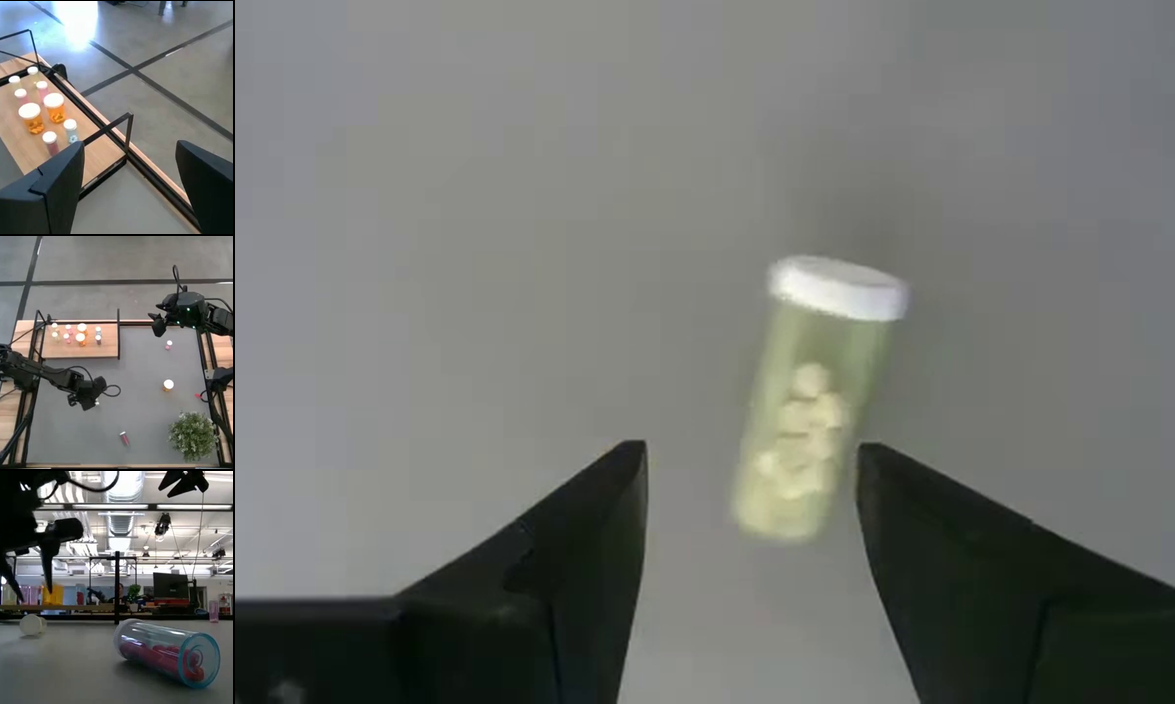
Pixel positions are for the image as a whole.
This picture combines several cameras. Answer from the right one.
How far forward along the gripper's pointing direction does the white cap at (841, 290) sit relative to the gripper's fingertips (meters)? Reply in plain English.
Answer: To be level with the white cap at (841, 290), the gripper must still advance 0.039 meters.
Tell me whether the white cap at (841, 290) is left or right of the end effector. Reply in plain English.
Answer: To line up with the white cap at (841, 290), the gripper must shift right.
